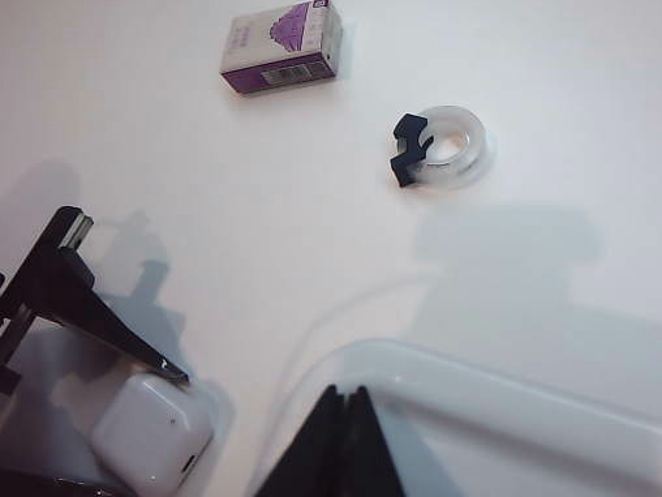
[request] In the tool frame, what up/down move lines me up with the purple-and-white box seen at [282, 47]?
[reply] down by 47 millimetres
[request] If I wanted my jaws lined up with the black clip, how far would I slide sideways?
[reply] right by 7 millimetres
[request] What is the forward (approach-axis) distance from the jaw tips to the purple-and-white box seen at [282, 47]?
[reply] 315 millimetres
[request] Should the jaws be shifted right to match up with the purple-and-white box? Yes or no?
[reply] no
